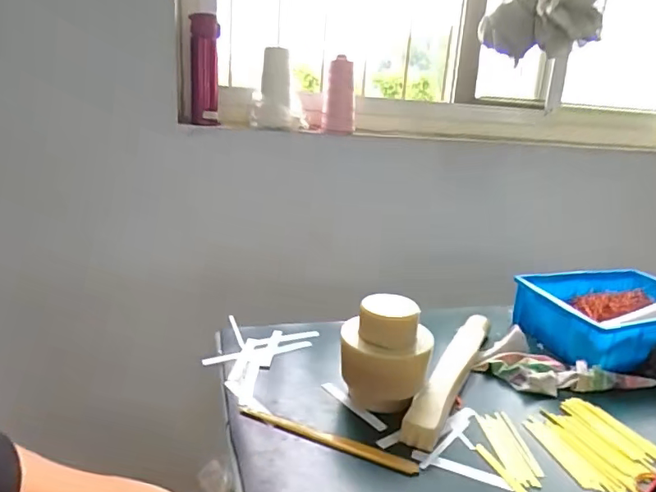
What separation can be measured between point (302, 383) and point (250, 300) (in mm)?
1383

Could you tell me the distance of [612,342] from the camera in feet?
2.32

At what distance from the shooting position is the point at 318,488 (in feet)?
1.61

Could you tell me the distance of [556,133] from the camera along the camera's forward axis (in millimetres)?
1385

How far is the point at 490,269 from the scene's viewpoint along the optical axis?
6.108 ft

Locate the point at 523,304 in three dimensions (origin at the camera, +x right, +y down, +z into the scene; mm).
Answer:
(325, 97, 837)

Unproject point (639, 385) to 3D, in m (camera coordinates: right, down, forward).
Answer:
(0.441, 0.197, 0.704)

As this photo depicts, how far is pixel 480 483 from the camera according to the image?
0.51 m

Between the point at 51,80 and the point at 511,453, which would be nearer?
the point at 511,453

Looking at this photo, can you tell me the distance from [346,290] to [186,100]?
1141 mm

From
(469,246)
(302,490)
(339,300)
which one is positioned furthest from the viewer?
(339,300)

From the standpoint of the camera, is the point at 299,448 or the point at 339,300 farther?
the point at 339,300

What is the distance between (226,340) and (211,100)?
1.771 ft

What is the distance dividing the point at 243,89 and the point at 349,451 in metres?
0.83

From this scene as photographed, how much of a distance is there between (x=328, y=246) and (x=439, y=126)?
2.462 ft

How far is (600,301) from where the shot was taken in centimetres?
84.3

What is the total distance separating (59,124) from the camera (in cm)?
165.0

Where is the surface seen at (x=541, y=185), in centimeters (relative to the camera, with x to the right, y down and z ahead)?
(64.5, -18.3, 153.0)

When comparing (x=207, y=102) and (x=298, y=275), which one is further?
(x=298, y=275)

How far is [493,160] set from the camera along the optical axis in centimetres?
144.0

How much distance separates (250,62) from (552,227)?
3.718 feet

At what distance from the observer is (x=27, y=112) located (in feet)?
5.41

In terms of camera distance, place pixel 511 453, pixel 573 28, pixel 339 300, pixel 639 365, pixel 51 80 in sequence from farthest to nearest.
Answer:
pixel 339 300 > pixel 51 80 > pixel 573 28 > pixel 639 365 > pixel 511 453
